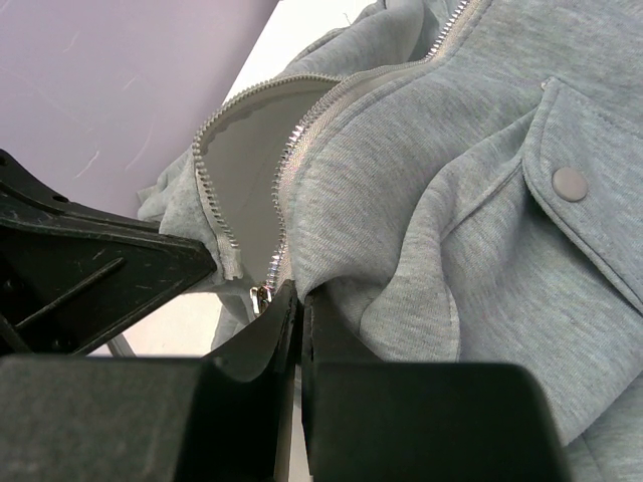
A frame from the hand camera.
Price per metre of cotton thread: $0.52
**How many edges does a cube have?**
12 edges

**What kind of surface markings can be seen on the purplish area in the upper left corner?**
It is mostly smooth, with a few thin, pale scratch-like marks.

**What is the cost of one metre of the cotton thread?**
$0.52 per metre

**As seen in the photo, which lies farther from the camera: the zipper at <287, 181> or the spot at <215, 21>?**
The spot at <215, 21>.

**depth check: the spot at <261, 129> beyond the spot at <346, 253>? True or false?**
True.

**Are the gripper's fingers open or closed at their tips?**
Closed, or nearly so

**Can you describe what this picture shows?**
A black robot gripper is at the edge of a grey fabric garment with an open zipper and a flap with a round snap button, lying on a pale surface.

